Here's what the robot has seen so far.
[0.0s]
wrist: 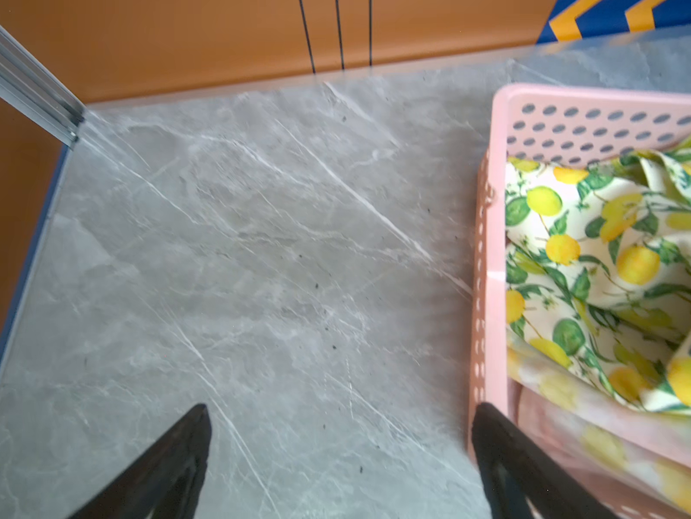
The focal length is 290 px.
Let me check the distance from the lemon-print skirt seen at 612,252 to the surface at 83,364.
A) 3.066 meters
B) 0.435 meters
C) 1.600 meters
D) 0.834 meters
B
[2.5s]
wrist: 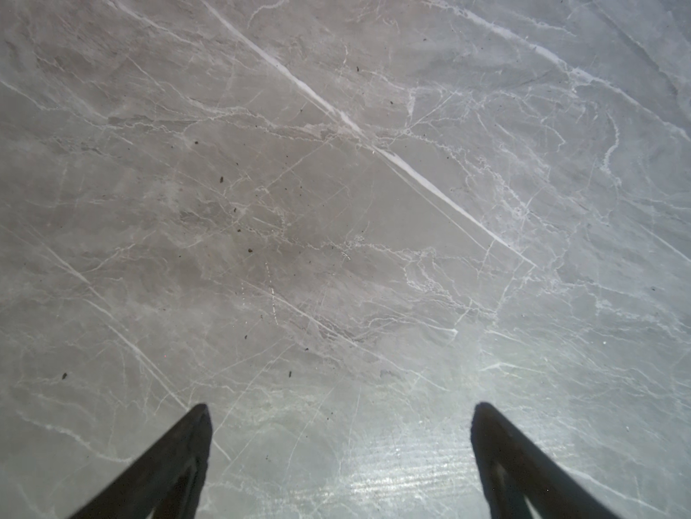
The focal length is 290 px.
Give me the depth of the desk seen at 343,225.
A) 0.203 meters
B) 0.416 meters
A
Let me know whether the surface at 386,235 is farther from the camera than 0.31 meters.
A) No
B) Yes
A
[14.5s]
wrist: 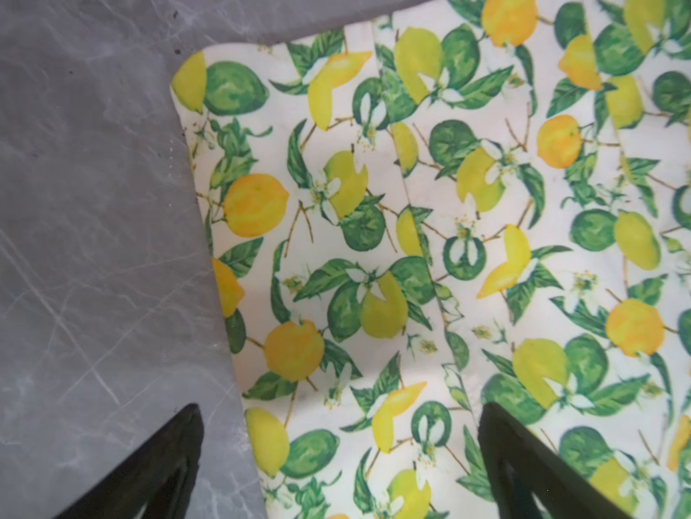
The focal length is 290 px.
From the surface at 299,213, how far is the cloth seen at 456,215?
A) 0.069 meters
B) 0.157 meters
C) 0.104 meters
A
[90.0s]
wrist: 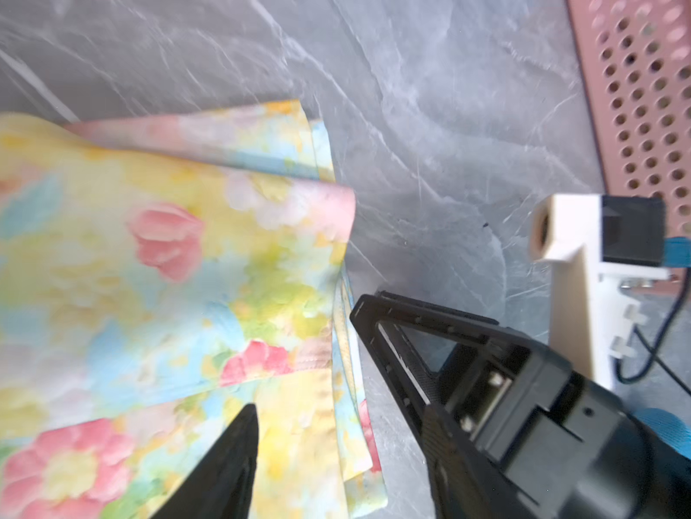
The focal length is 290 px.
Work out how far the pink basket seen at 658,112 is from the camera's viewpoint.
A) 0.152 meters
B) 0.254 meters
B
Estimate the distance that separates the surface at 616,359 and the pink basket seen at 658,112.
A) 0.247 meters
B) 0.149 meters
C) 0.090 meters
A
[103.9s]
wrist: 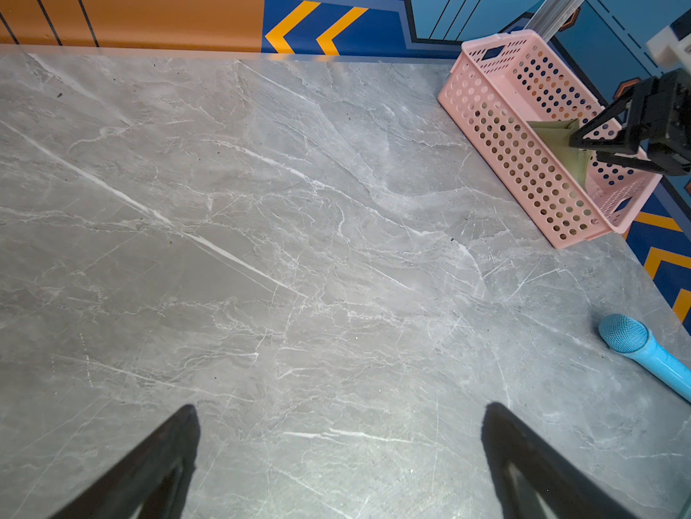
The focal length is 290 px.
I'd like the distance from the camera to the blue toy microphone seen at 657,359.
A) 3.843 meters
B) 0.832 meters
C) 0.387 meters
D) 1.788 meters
C
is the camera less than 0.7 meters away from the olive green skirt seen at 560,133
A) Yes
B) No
A
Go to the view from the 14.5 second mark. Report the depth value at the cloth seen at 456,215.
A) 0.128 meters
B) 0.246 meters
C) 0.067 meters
A
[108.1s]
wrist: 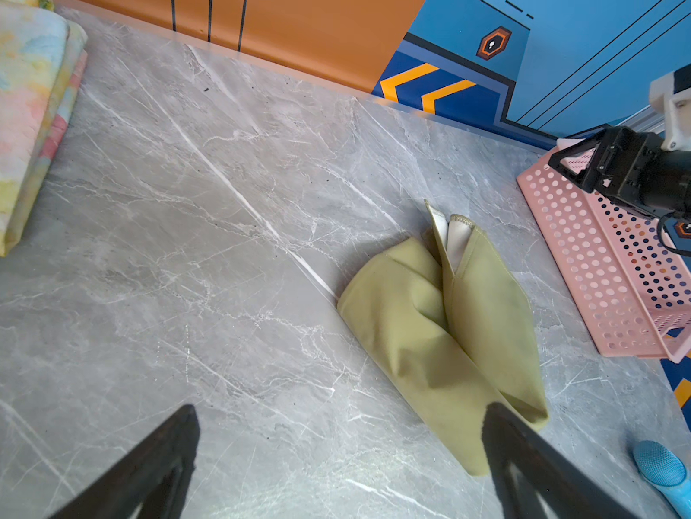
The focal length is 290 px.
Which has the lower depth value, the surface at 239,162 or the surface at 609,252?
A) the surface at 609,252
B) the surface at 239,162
B
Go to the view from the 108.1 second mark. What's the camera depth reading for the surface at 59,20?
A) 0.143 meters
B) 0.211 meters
B
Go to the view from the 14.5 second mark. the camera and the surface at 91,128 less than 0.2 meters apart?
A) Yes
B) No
A
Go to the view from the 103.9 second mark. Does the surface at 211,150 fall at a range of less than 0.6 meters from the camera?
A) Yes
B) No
A
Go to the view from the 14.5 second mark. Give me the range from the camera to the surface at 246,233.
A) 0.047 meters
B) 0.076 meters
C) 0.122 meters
C
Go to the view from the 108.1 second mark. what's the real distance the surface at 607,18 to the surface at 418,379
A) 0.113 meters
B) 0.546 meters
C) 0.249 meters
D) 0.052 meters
B
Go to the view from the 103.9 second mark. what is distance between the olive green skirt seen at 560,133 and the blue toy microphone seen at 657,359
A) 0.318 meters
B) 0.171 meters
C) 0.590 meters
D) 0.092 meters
A
